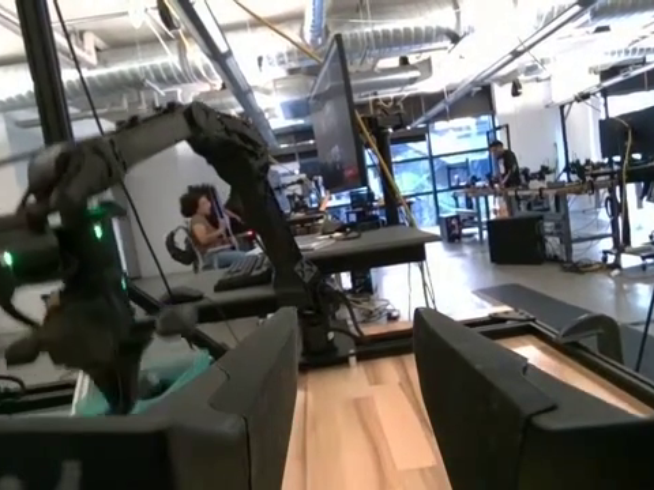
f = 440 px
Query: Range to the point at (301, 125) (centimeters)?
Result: About 524.7 centimeters.
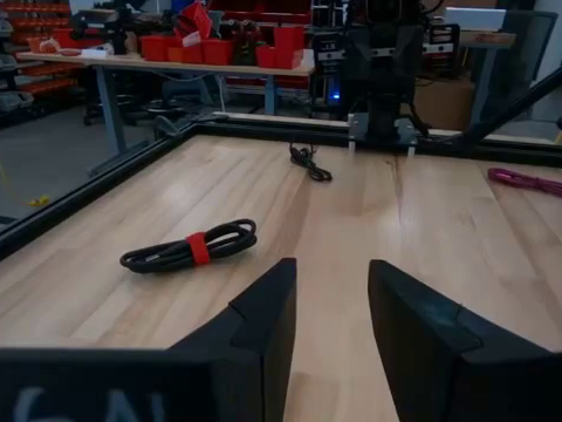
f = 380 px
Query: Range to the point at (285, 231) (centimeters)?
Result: About 43.9 centimeters.
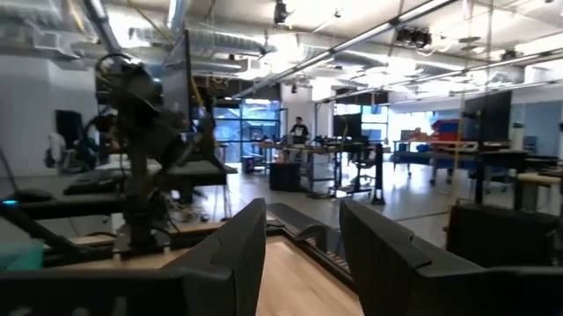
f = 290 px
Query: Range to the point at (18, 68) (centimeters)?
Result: About 434.4 centimeters.
